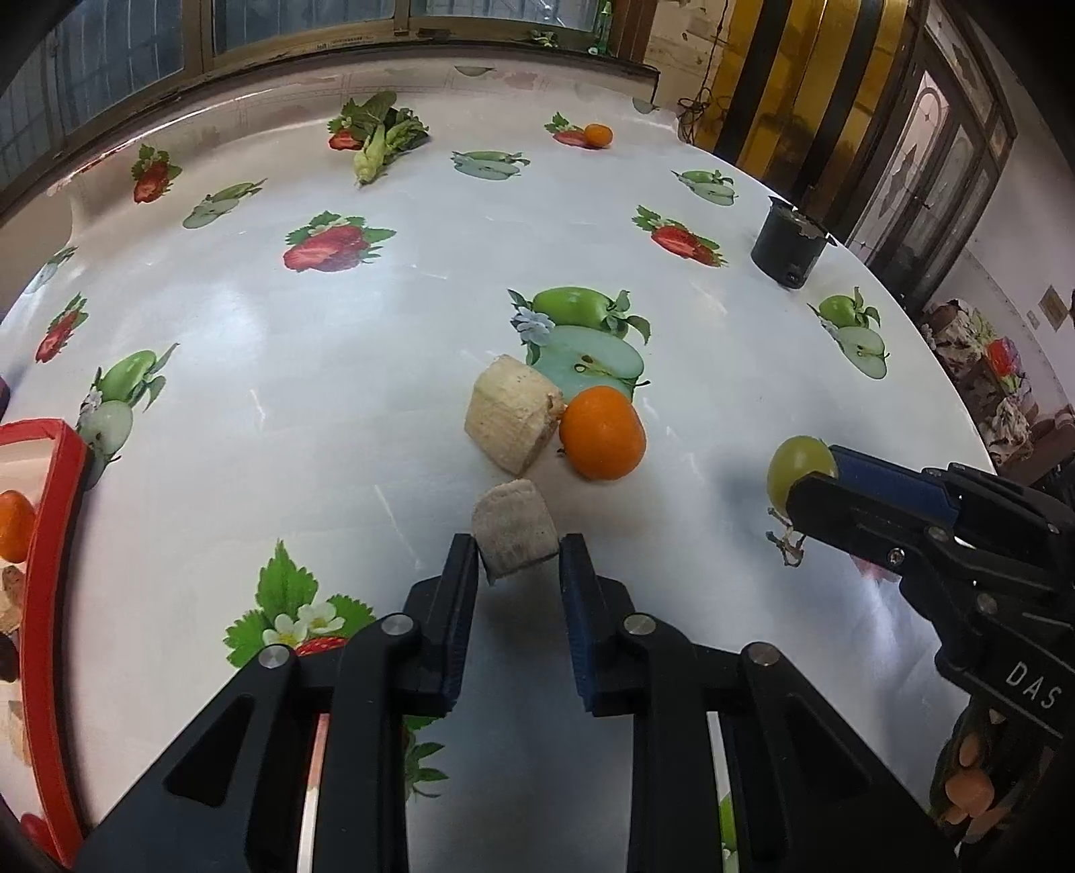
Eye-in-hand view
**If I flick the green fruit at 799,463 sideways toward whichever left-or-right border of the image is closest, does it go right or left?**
right

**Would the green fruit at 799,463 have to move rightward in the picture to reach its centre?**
no

